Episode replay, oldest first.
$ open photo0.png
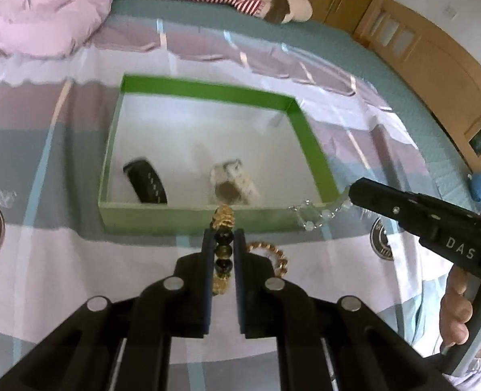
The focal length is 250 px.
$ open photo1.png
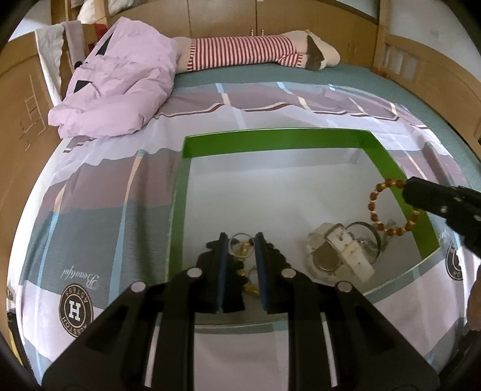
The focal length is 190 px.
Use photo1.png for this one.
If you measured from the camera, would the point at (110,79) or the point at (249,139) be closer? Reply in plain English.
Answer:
Looking at the point at (110,79) and the point at (249,139), what sits nearer the lens is the point at (249,139).
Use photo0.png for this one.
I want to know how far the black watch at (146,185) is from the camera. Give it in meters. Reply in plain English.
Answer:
The estimated depth of the black watch at (146,185) from the camera is 0.237m.
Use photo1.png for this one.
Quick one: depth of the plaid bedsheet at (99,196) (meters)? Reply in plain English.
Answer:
The plaid bedsheet at (99,196) sits 0.251m from the camera.
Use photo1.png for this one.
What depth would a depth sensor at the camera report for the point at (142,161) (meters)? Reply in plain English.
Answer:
The camera is separated from the point at (142,161) by 0.288m.
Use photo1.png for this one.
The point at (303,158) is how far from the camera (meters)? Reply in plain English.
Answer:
The point at (303,158) lies at roughly 0.259m from the camera.
